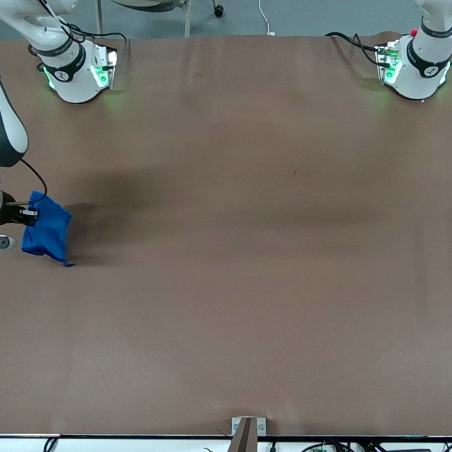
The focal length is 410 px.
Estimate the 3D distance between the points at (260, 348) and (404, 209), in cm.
55.5
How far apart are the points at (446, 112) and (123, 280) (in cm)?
108.4
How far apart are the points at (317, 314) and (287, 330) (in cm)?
8.9
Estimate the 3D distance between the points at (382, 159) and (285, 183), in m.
0.301
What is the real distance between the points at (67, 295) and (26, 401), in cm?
26.6
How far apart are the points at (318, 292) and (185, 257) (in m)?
0.370
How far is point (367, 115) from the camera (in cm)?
126.9
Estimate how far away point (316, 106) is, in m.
1.285
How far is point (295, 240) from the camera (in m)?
1.129
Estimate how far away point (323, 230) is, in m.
1.136
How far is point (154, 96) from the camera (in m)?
1.311
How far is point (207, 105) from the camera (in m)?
1.284
